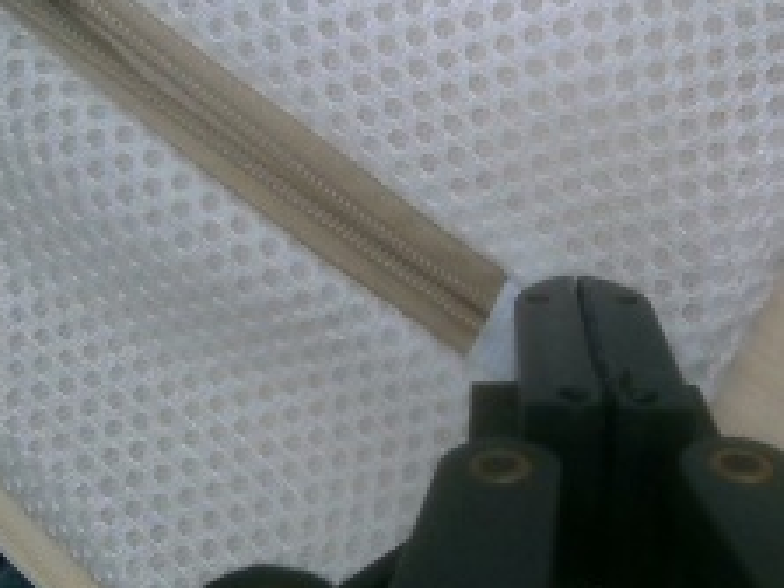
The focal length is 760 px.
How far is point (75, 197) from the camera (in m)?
0.122
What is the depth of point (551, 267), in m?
0.099
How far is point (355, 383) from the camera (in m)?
0.100
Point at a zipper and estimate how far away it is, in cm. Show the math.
Position in the image: (204, 99)
Edge pixels: (151, 127), (206, 55)
Apparent span = √((206 − 151)² + (127 − 55)²) = 91 px
True span ≈ 1.5 cm
Depth = focal length × true span / apparent span = 760 × 1.5 / 91 = 12.5 cm
